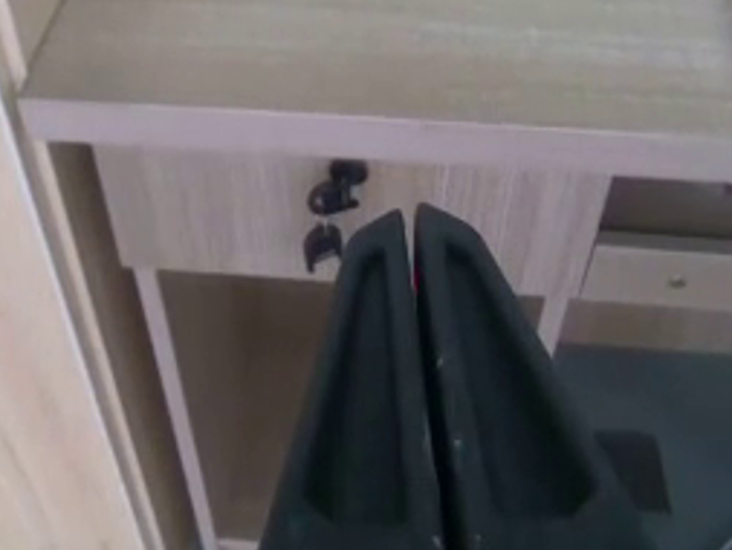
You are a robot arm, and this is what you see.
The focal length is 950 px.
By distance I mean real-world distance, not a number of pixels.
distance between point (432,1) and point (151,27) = 14.8 cm
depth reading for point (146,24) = 48.5 cm
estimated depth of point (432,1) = 50.8 cm
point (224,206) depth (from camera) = 50.2 cm
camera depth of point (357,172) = 47.9 cm
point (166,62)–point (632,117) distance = 22.4 cm
